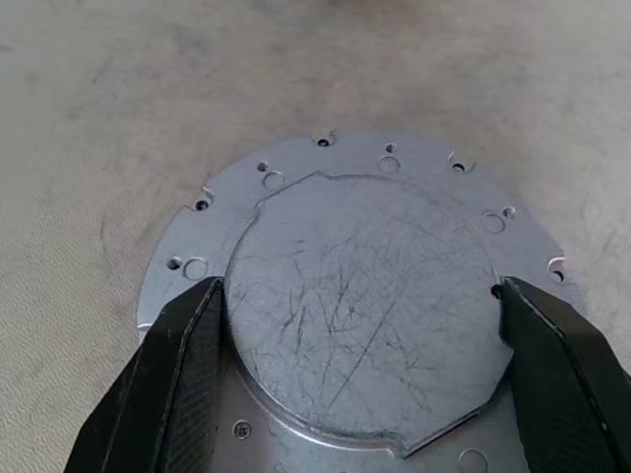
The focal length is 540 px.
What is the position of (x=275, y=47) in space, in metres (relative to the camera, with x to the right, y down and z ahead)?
(-0.015, -0.069, 0.195)

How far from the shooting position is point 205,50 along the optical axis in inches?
7.69

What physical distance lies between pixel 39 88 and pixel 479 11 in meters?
0.165

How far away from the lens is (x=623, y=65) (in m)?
0.193

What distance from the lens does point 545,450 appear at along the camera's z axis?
84 mm

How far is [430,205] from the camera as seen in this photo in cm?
11.5

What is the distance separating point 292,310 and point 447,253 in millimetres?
33

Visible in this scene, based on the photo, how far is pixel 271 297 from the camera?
0.341 ft

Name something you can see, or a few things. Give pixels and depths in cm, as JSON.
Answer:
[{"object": "round scratched grey metal lid", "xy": [366, 305], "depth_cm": 10.3}]

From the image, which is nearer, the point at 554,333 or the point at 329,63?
the point at 554,333

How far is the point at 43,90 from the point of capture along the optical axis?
18.8 centimetres

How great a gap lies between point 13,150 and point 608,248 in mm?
187

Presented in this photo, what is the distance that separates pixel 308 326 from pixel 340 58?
123 millimetres

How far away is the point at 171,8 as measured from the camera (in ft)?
0.675

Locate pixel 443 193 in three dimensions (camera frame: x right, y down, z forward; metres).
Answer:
(0.028, -0.010, 0.119)

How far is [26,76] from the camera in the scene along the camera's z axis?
191 mm

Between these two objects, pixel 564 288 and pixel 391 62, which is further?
pixel 391 62

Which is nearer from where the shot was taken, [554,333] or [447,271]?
[554,333]
